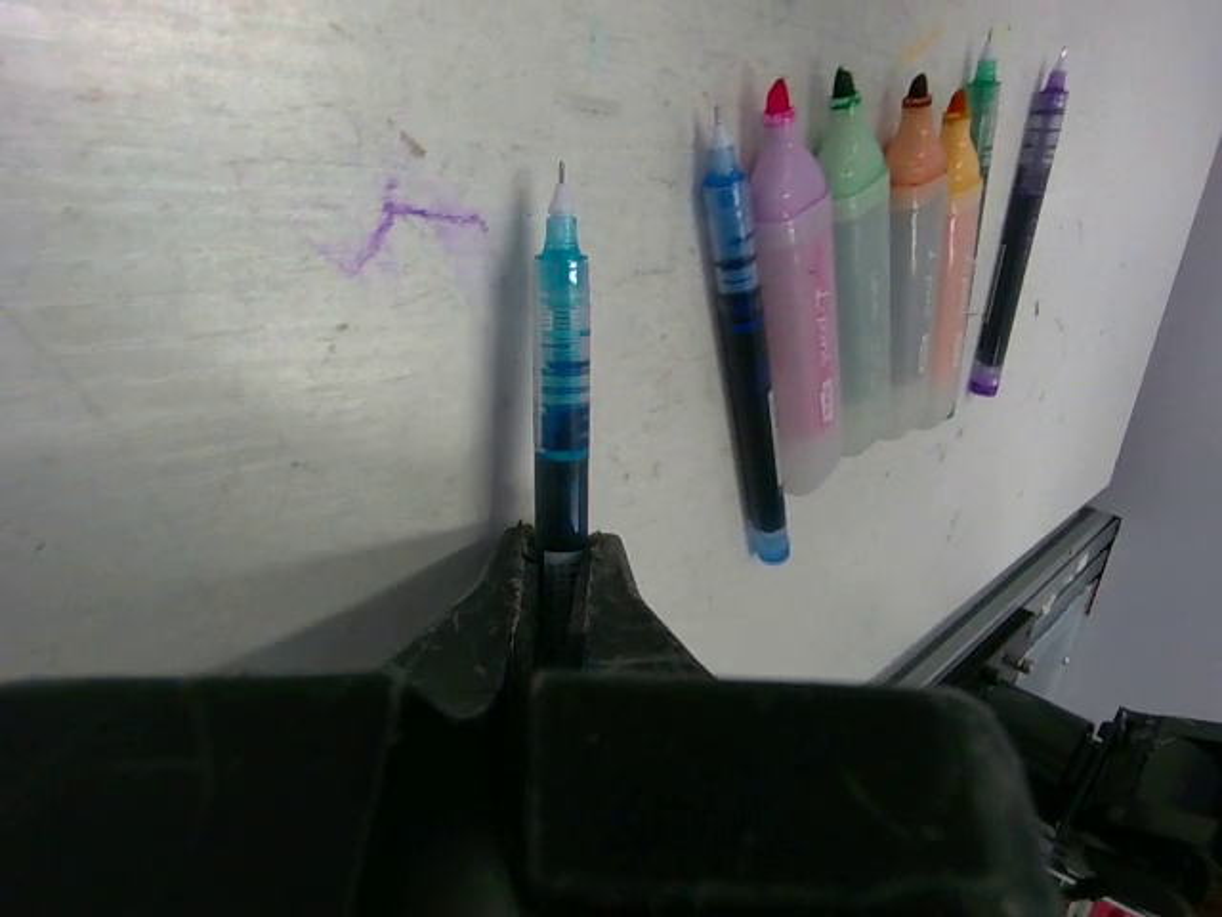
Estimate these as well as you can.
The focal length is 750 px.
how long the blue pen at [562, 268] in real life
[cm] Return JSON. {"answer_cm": 7.9}
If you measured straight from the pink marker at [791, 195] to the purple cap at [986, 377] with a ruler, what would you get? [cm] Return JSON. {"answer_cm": 17.4}
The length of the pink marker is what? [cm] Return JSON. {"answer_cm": 10.2}
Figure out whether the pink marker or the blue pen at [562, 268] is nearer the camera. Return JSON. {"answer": "blue pen"}
